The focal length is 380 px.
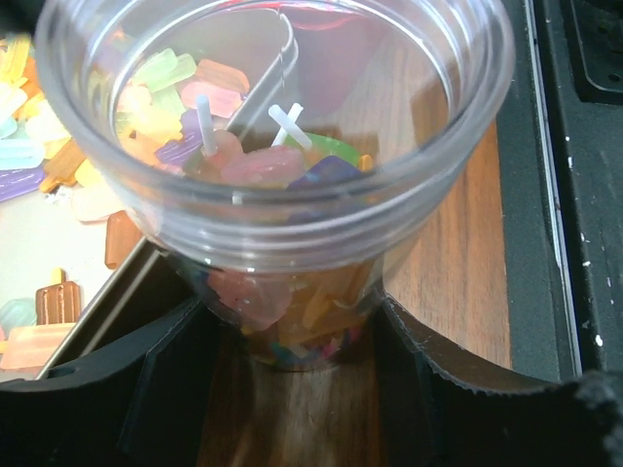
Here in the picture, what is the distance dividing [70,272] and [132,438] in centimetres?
11.6

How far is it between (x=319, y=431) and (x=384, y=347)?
0.148 feet

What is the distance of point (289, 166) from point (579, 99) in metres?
0.205

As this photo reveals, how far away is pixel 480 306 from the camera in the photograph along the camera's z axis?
16.2cm

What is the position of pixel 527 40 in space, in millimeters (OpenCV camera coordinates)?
(144, -135, 258)

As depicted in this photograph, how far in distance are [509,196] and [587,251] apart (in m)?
0.049

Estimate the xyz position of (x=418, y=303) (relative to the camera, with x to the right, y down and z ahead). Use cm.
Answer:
(4.3, 2.8, 16.3)

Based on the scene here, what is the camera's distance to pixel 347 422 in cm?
14.1

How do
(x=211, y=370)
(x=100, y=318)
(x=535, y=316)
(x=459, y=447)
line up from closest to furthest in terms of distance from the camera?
(x=459, y=447), (x=100, y=318), (x=211, y=370), (x=535, y=316)

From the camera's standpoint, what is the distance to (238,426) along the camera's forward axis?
0.460ft

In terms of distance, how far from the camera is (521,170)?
0.705 feet

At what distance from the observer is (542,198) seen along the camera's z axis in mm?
206

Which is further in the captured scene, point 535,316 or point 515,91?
point 515,91

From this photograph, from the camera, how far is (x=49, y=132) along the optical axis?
0.614ft

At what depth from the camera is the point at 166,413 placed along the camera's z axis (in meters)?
0.090

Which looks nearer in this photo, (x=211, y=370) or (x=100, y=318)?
(x=100, y=318)

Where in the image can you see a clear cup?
(283,219)

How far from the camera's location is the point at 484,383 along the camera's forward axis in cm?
6.5
